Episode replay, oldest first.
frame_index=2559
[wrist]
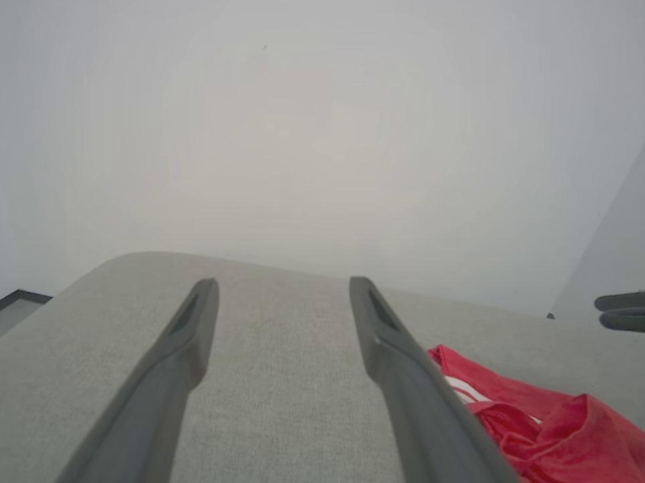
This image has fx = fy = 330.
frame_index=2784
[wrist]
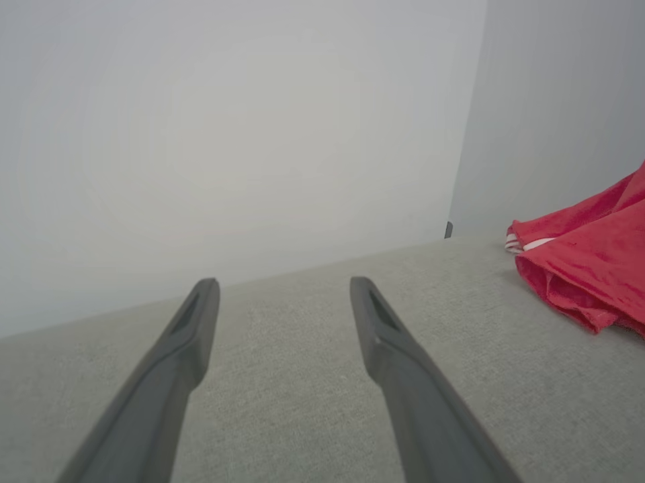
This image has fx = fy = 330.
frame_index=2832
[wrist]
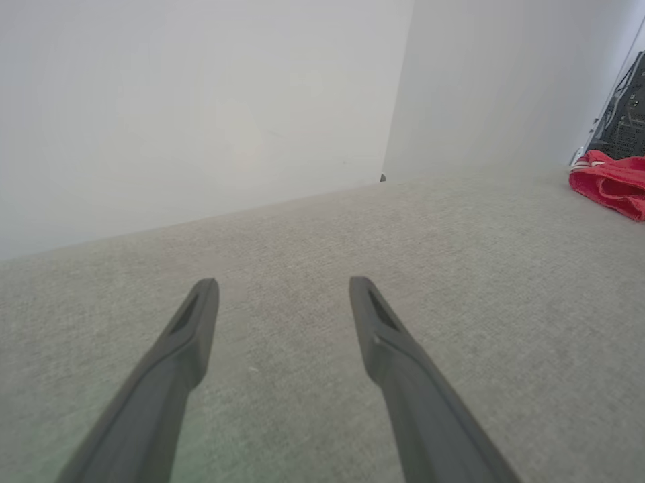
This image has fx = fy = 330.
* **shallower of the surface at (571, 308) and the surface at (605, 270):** the surface at (571, 308)
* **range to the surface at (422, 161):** 0.776 m
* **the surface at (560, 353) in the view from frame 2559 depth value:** 0.454 m
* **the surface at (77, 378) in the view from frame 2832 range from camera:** 0.127 m
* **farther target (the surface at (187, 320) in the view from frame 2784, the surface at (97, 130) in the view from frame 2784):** the surface at (97, 130) in the view from frame 2784
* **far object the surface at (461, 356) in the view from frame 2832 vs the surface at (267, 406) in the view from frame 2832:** the surface at (461, 356) in the view from frame 2832
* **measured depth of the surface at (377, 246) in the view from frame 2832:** 0.237 m
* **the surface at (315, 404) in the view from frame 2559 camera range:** 0.289 m
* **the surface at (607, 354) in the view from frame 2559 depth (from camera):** 0.485 m
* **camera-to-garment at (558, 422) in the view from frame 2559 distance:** 0.257 m
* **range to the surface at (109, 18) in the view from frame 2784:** 0.387 m
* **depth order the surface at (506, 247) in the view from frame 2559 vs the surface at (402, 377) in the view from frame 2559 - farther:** the surface at (506, 247) in the view from frame 2559
